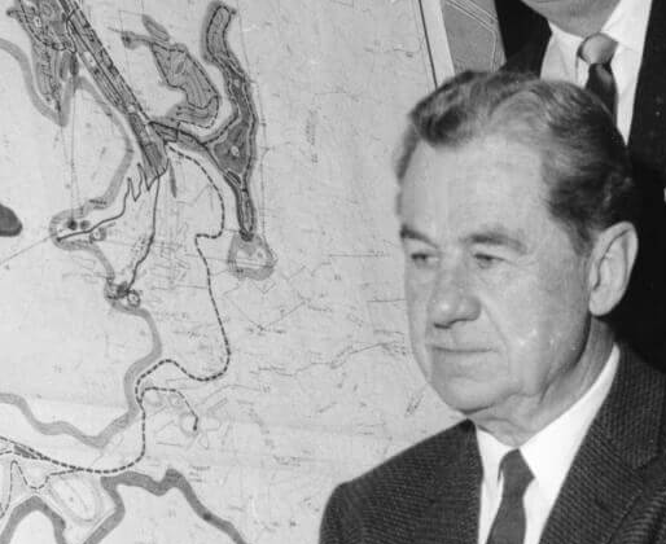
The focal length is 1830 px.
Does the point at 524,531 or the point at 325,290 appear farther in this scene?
the point at 325,290

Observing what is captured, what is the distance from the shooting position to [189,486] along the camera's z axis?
2892 millimetres

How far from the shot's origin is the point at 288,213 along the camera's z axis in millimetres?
3216

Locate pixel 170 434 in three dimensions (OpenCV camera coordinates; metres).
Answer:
(-0.26, 0.26, 2.90)

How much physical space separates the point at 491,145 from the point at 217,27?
2.38 ft

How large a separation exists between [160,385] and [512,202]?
647 mm

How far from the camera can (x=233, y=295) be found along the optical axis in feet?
10.1

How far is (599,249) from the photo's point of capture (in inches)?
107

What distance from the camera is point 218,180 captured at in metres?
3.12

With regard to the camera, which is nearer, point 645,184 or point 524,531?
point 524,531

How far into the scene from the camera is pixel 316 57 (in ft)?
11.1

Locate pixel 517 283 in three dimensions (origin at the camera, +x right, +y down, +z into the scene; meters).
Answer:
(0.27, 0.02, 2.66)

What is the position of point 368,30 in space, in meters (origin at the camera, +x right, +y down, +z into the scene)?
(0.07, -0.47, 3.52)

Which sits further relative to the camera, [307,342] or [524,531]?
[307,342]

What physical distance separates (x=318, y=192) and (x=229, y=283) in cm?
30

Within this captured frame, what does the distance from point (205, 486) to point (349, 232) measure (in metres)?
0.62

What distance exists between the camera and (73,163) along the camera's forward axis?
2.92 meters

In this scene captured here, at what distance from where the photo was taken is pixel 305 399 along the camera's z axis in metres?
3.11

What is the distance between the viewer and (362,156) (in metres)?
3.40

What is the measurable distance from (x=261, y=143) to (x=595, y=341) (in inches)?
31.4

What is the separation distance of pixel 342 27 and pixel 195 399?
2.89 ft
